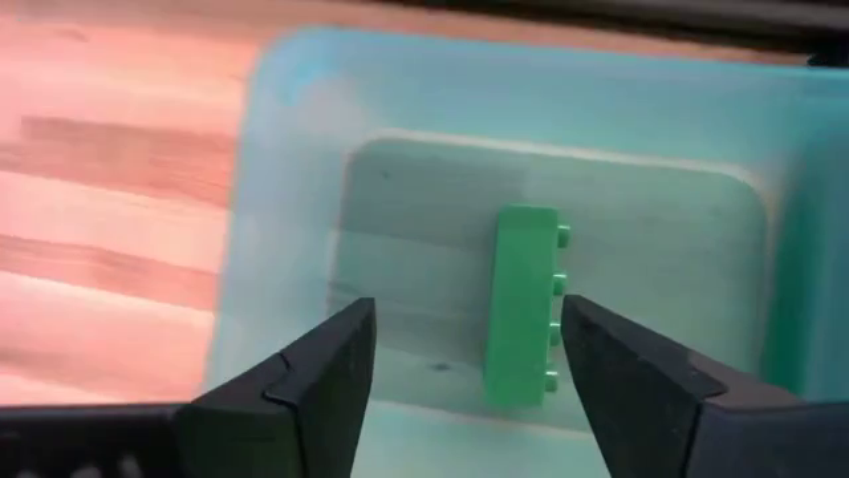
What's the remaining forward stroke to the green block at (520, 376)?
a) 1.7 cm
b) 2.8 cm
-> b
Should the TCP slide left or right to align with the green block?
a) left
b) right
-> b
Given the wrist camera frame, should the end effector be moved up or down to point directly at the green block?
a) up
b) down
-> b
